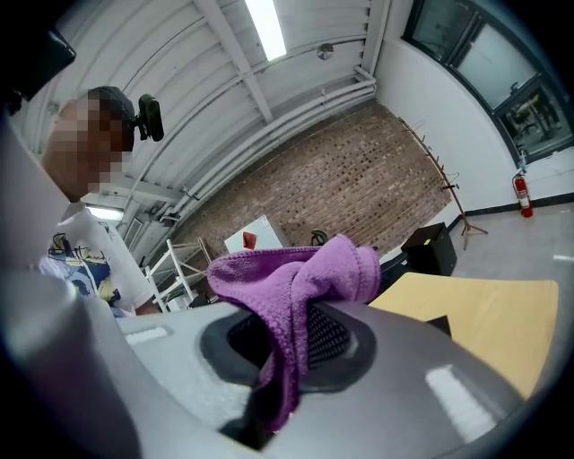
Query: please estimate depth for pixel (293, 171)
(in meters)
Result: Close to 1.79 m.
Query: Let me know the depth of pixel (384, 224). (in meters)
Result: It's 1.56 m away.
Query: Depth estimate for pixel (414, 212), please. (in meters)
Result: Around 1.47 m.
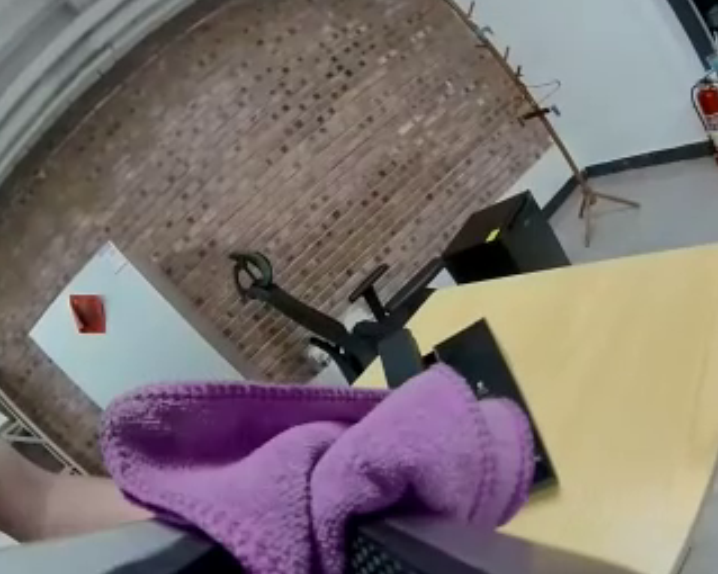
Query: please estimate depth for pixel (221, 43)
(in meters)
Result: Close to 1.66 m.
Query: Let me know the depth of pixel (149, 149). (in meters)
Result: It's 1.57 m away.
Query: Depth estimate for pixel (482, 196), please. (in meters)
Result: Around 2.16 m.
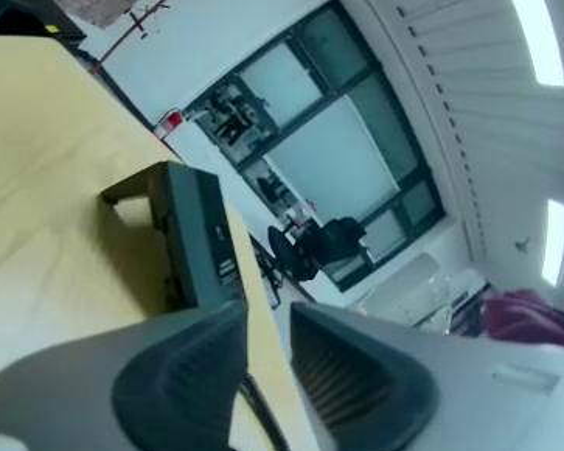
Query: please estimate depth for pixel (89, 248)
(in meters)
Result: Close to 0.16 m.
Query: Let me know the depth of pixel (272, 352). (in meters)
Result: It's 0.32 m away.
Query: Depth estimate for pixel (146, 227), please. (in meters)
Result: Around 0.26 m.
